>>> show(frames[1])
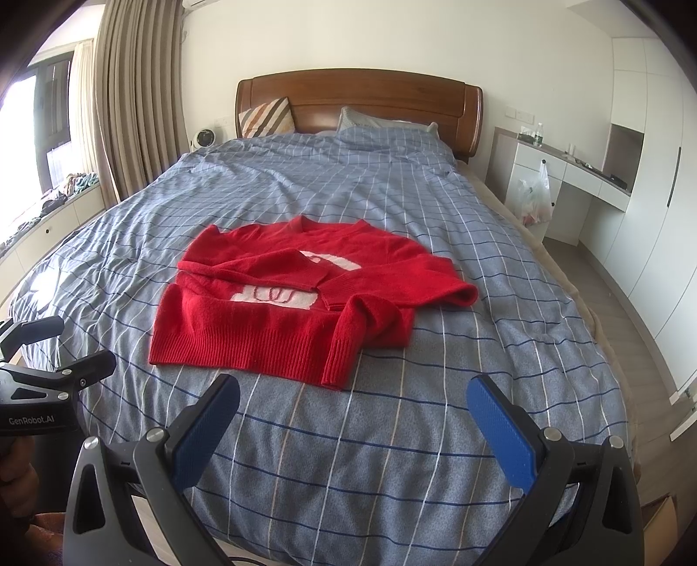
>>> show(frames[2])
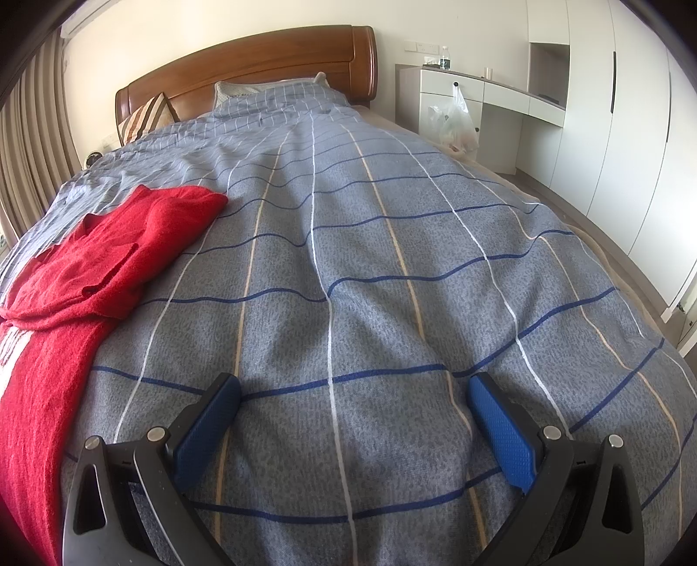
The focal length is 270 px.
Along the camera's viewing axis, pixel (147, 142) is 0.81 m out.
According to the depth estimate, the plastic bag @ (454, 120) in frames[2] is 1.13 m from the camera.
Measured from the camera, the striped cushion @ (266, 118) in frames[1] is 1.50 m away.
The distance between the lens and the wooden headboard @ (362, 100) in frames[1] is 1.44 m.
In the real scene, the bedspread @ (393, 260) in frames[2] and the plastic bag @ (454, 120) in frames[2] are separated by 1.47 m, point to point.
